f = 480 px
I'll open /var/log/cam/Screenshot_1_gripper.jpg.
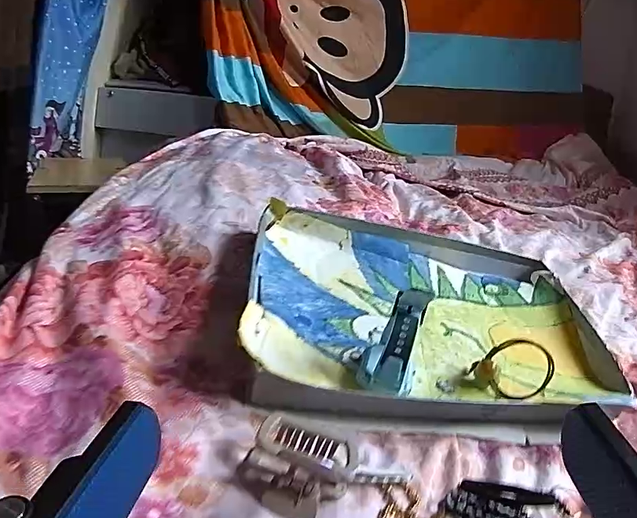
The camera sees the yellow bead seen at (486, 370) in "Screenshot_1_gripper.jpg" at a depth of 38 centimetres.
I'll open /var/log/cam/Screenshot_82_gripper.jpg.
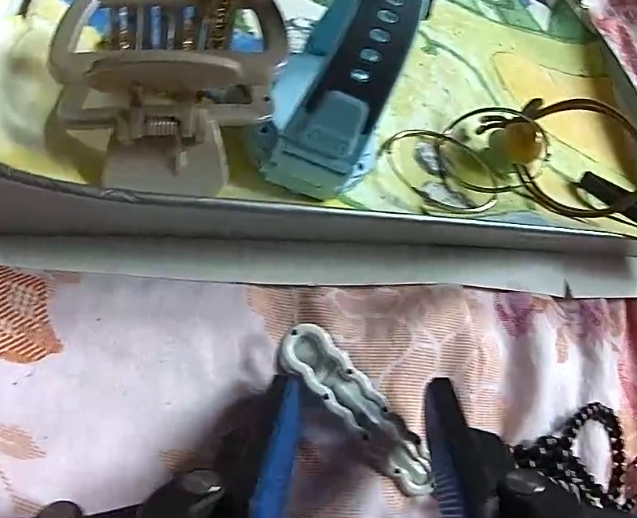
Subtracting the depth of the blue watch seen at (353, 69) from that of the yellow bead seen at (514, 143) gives 7 centimetres.
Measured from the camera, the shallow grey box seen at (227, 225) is 12 centimetres away.
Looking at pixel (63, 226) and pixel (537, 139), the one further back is pixel (537, 139).
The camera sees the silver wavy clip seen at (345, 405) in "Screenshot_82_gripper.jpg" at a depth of 12 centimetres.
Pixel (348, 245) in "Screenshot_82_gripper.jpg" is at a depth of 14 centimetres.
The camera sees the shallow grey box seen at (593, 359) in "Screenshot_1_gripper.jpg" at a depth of 44 centimetres.
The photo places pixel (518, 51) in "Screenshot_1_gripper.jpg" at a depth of 160 centimetres.
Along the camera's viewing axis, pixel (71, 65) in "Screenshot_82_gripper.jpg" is 10 centimetres out.
